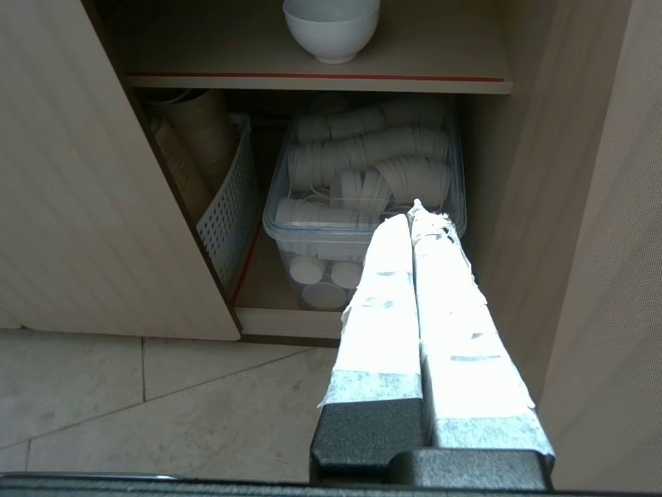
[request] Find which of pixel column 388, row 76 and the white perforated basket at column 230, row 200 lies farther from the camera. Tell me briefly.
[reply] the white perforated basket at column 230, row 200
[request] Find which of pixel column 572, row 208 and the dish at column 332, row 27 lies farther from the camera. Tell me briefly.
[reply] the dish at column 332, row 27
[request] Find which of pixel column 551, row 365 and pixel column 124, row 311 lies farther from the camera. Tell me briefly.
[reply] pixel column 124, row 311
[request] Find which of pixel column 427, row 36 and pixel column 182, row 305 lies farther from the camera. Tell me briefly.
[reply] pixel column 182, row 305
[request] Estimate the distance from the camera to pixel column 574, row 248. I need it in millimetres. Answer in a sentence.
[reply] It's roughly 346 mm from the lens.
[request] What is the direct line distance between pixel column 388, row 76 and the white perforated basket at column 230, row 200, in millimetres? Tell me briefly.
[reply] roughly 398 mm
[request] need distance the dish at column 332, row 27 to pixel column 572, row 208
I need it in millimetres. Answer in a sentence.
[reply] I get 337 mm.
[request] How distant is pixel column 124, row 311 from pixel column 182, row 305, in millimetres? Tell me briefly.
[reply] About 121 mm apart.
